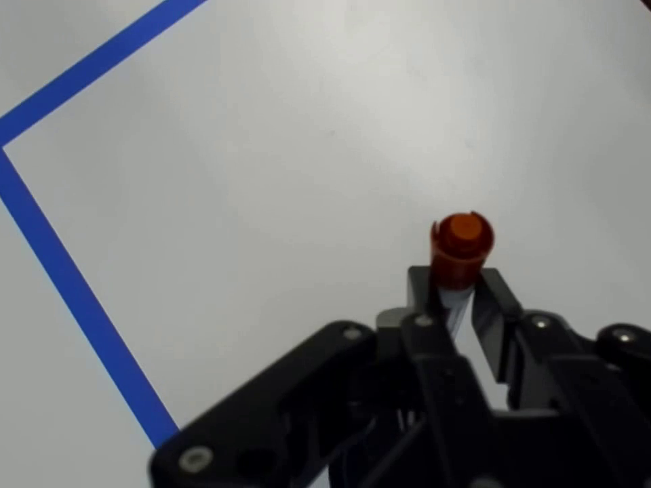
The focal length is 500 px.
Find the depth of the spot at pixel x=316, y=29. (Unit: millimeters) Estimated at 421 millimeters.
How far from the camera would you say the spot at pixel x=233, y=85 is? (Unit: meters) Looks like 0.426 meters.
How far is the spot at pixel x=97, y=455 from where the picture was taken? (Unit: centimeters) It's roughly 40.7 centimeters from the lens.
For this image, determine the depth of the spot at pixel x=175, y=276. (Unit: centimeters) Looks like 41.4 centimeters.
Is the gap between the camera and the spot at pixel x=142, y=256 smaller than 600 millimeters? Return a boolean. true
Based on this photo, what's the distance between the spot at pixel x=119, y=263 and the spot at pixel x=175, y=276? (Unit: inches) Close to 2.0 inches.
